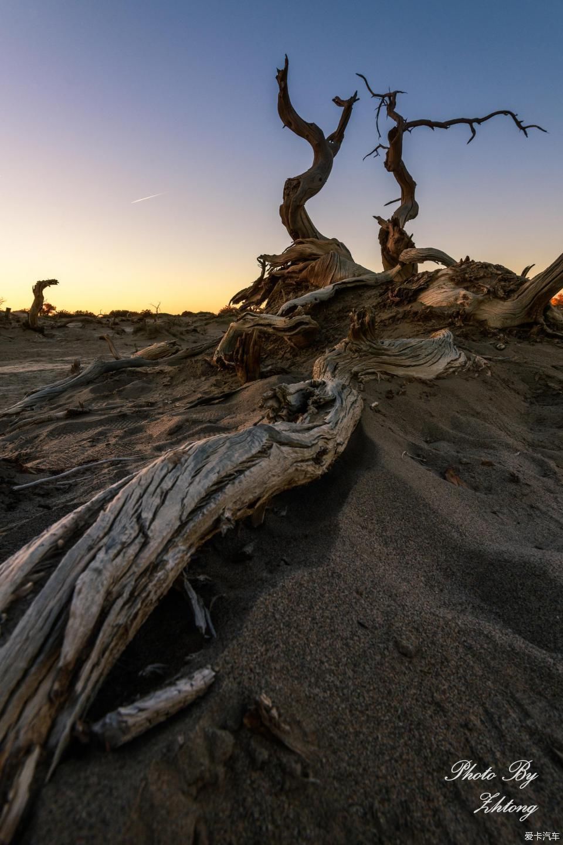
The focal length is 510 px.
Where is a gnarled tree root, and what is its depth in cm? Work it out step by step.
Position in the image: (392, 354)
Endpoints: (320, 357), (484, 359)
Size in pixels = sqrt((484 - 320)^2 + (359 - 357)^2) = 164 px
Physical size: about 97.9 cm
Distance from the camera = focal length * physical size / size in pixels = 510 * 97.9 / 164 = 304.4 cm
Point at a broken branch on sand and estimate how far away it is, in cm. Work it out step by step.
Position in the image: (149, 710)
Endpoints: (95, 739), (213, 674)
Size in pixels = sqrt((213 - 95)^2 + (739 - 674)^2) = 135 px
Physical size: about 35.5 cm
Distance from the camera = focal length * physical size / size in pixels = 510 * 35.5 / 135 = 134.1 cm
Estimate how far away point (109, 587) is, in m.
1.431
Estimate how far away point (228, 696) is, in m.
1.391
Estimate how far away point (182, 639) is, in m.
1.501
